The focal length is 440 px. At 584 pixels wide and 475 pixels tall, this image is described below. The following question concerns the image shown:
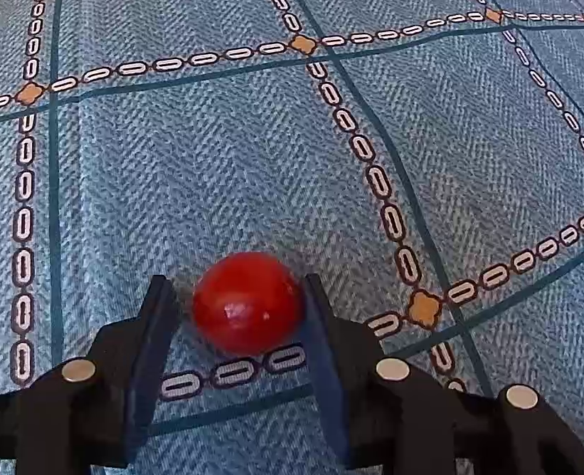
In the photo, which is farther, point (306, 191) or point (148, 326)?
point (306, 191)

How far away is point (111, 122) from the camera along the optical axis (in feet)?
0.511

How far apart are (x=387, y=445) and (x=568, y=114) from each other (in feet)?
0.668

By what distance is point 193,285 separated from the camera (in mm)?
132

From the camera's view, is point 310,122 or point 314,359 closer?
point 314,359

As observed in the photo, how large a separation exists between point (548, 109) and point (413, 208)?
0.368ft

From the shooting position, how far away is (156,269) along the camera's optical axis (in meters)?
0.131

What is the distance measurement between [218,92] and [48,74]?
0.079m

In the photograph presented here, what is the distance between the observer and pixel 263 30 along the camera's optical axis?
0.630 ft

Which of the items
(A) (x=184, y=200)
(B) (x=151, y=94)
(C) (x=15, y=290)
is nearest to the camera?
(C) (x=15, y=290)

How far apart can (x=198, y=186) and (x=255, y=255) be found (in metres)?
0.042

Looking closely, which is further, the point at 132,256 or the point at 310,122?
the point at 310,122

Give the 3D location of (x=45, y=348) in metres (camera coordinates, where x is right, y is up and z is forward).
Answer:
(-0.071, -0.036, 0.113)

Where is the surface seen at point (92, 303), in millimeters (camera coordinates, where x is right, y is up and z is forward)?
(-60, -22, 123)

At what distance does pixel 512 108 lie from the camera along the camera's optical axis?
0.190m

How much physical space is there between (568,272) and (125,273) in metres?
0.164

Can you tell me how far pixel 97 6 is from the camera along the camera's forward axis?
185 millimetres

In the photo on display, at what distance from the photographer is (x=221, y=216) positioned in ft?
0.474

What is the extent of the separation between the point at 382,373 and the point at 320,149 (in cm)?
10.1

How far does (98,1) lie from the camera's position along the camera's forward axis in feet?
0.613

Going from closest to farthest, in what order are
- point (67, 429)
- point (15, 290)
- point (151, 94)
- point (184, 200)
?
point (67, 429), point (15, 290), point (184, 200), point (151, 94)

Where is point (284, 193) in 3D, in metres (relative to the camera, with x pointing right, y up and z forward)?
(-0.002, 0.015, 0.152)

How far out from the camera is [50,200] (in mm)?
137
